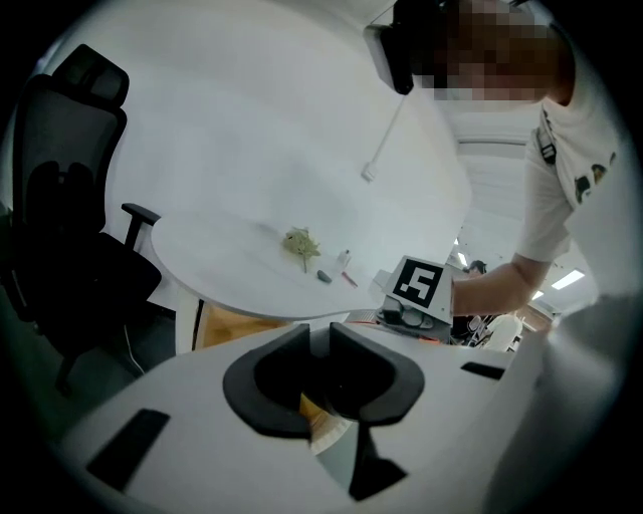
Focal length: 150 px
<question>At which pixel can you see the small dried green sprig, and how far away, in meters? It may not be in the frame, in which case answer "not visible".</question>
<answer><300, 245>, 0.611 m</answer>
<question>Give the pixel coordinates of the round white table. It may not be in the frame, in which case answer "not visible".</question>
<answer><250, 286></answer>
